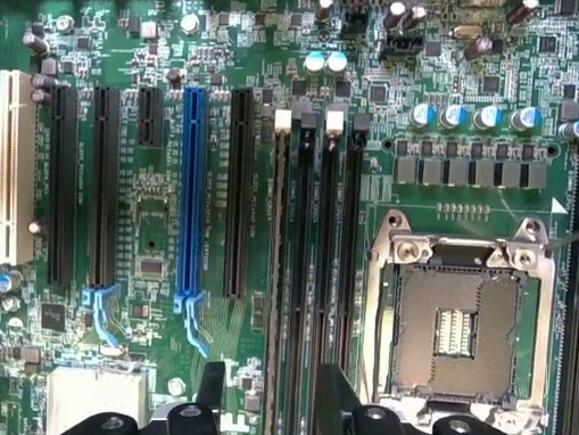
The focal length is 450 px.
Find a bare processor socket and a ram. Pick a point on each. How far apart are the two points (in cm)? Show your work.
Bare processor socket: pixel (460, 327), depth ≈ 19.2 cm
Ram: pixel (275, 293), depth ≈ 19.9 cm
Gap across the image ≈ 8.0 cm
Depth gap = 19.9 - 19.2 = 0.7 cm
Straight-line distance = sqrt(gap across the image^2 + depth gap^2) = sqrt(8.0^2 + 0.7^2) = 8.0 cm
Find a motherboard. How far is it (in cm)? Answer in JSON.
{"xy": [159, 224], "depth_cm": 20.6}
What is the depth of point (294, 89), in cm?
19.6
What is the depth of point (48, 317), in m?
0.214
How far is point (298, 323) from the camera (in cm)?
19.9
